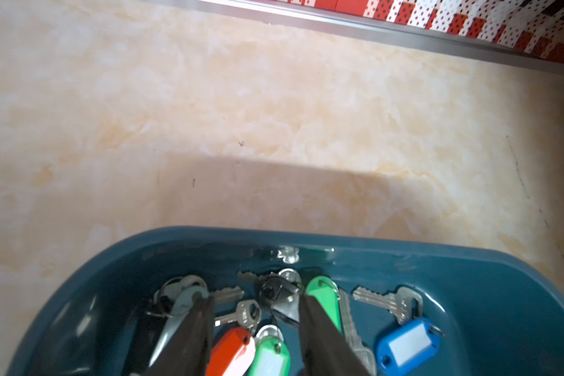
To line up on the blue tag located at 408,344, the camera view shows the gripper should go down.
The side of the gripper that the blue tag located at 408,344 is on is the right.
